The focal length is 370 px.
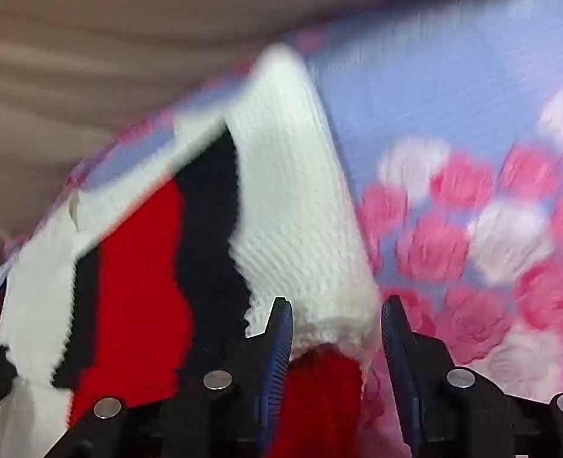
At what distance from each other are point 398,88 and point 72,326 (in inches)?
13.04

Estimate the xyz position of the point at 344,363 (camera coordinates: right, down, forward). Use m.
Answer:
(0.025, 0.058, 0.149)

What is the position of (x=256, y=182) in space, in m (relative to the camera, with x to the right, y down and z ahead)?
(-0.015, -0.028, 0.223)

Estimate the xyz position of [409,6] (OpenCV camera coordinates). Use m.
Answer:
(0.115, -0.213, 0.290)

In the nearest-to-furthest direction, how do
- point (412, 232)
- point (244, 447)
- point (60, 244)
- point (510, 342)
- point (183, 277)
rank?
point (244, 447) < point (510, 342) < point (412, 232) < point (183, 277) < point (60, 244)

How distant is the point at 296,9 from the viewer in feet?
0.949

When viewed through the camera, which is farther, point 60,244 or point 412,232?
point 60,244

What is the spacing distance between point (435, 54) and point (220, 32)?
0.206 meters

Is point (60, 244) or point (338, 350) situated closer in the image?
point (338, 350)

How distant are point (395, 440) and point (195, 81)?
0.404 m

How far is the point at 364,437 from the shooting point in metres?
0.138

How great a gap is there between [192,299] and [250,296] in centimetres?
4.8

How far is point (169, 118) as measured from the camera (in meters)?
0.411

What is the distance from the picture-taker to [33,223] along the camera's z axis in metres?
0.582

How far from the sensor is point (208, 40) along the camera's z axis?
1.099 feet

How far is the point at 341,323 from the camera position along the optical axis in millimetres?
150

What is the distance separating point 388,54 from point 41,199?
1.935 ft

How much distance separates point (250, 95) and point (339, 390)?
21.4cm

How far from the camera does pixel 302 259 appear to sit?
0.173m

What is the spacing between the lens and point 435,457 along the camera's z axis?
0.206ft

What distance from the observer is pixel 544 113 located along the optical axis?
16.4cm

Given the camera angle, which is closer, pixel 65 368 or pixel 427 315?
pixel 427 315

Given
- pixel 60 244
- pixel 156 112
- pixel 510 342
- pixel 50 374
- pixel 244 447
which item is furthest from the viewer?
pixel 156 112
